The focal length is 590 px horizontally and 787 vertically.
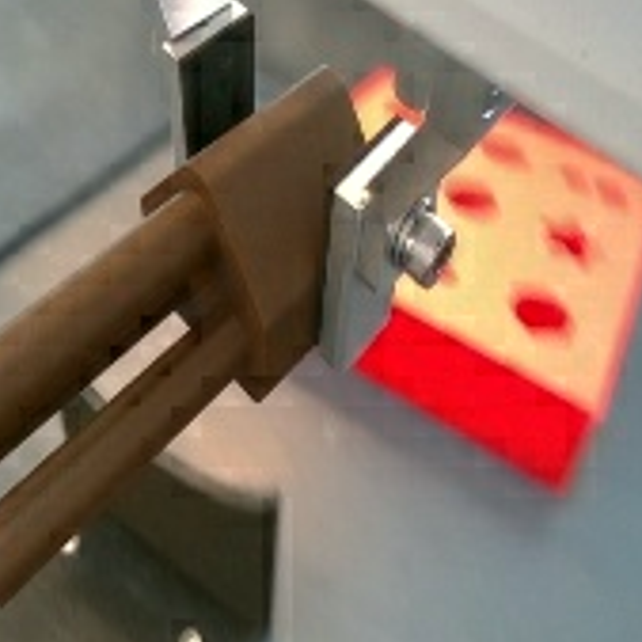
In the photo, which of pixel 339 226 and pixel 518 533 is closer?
pixel 339 226

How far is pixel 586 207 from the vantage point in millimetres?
433

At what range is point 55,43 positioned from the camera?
1.586 ft

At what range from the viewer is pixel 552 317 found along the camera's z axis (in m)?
0.365

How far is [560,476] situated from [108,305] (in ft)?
0.951

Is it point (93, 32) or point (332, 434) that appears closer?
point (332, 434)

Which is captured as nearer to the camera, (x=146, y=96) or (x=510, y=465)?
(x=510, y=465)

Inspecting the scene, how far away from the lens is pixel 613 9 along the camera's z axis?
2.67 inches

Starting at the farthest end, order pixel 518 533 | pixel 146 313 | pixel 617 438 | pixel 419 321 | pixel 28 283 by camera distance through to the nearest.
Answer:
pixel 28 283 → pixel 617 438 → pixel 419 321 → pixel 518 533 → pixel 146 313

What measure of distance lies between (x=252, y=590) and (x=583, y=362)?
0.198 m

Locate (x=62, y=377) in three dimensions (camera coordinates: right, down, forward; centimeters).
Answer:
(-4.6, 0.8, 10.1)

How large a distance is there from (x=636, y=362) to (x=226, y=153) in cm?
38.0

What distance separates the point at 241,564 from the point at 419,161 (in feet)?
0.558

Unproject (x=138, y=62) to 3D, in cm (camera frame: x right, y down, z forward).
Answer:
(-16.9, -17.9, 54.2)

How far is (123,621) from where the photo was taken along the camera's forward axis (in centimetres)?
25.2

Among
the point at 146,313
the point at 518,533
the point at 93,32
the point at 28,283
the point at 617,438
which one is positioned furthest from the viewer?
the point at 93,32

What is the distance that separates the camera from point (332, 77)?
133 millimetres

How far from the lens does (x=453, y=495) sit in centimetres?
32.9

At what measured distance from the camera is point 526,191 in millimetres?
438

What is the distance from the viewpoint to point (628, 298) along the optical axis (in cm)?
36.9

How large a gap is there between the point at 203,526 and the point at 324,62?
45.5 centimetres

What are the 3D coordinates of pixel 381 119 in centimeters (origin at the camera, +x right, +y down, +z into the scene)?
(4.6, -11.9, 48.8)
